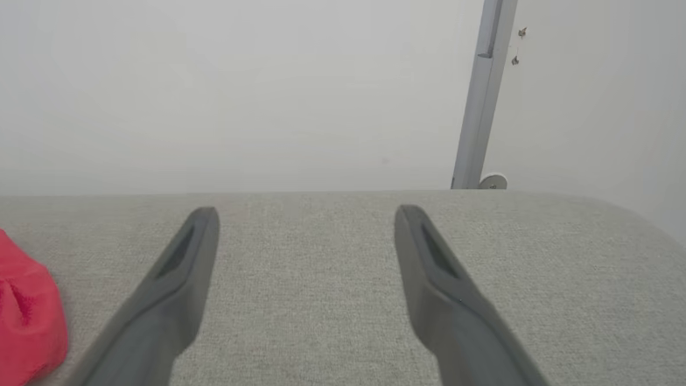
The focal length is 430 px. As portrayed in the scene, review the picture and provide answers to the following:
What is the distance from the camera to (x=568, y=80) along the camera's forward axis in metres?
0.62

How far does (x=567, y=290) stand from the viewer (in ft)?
1.12

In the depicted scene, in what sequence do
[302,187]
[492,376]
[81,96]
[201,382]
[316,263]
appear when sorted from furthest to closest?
[302,187] > [81,96] > [316,263] > [201,382] > [492,376]

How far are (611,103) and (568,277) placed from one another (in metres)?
0.41

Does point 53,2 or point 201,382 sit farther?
point 53,2

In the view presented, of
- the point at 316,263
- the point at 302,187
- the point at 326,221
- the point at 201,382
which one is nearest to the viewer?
the point at 201,382

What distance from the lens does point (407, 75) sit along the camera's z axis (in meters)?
0.56

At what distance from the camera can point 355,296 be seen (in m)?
0.31

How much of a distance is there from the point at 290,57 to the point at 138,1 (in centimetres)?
18.8

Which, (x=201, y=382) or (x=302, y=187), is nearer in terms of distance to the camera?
(x=201, y=382)

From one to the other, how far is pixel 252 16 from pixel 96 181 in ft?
1.01

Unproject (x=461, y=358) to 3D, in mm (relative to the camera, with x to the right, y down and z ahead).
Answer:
(19, 26, 75)

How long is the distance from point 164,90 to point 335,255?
1.062 ft

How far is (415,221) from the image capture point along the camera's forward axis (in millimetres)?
99

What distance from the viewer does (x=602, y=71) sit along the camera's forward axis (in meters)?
0.62

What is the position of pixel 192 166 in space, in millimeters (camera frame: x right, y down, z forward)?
(-203, -35, 569)

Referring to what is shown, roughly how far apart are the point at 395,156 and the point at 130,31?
1.242 feet

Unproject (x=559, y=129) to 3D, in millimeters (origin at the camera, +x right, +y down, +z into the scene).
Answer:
(314, -93, 659)

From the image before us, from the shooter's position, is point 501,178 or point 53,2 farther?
point 501,178

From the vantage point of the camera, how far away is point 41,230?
0.36 m

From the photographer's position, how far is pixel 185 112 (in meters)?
0.53

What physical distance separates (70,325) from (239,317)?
0.11 m

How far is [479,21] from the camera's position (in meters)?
0.54
